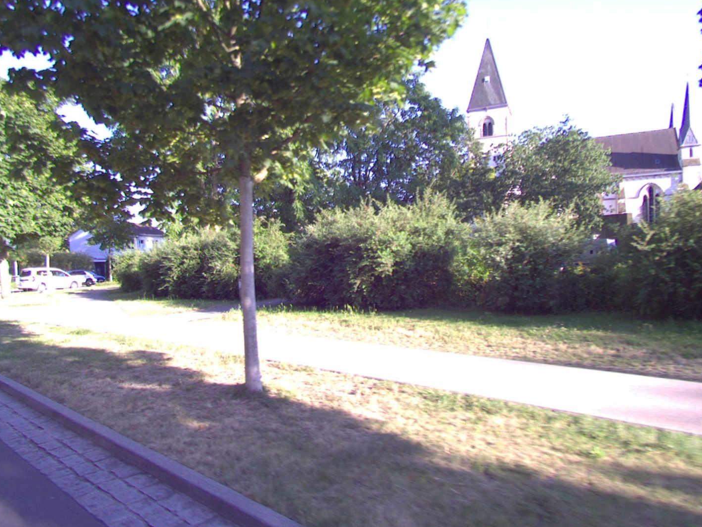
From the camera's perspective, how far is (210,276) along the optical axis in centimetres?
1710

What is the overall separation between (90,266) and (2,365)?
56104 mm

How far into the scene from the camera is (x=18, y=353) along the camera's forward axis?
8.83 m

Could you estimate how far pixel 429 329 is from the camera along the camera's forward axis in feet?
30.3

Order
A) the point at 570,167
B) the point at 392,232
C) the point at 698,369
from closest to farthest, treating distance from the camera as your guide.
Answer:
the point at 698,369 < the point at 392,232 < the point at 570,167

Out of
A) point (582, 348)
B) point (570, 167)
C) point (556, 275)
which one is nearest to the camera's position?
point (582, 348)

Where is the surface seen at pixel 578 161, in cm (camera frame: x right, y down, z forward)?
(1806, -788, 3997)

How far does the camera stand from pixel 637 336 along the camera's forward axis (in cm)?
744

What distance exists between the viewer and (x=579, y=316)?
9.68 m

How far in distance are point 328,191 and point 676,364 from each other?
37185 mm

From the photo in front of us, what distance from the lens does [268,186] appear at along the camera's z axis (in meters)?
5.31

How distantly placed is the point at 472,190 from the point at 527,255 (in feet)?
139

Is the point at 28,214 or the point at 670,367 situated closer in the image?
the point at 670,367

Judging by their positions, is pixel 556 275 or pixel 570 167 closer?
pixel 556 275

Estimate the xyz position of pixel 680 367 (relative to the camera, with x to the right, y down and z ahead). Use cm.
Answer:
(394, 121, 605)

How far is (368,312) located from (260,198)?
6543 mm

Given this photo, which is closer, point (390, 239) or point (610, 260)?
point (610, 260)

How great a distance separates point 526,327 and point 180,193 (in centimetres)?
613

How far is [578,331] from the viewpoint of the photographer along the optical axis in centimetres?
804

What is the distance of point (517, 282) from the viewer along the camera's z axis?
9378 mm

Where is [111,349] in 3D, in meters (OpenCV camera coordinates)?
(-4.25, 1.49, 8.60)

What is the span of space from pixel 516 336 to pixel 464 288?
3.40m

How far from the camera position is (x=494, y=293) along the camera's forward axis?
450 inches
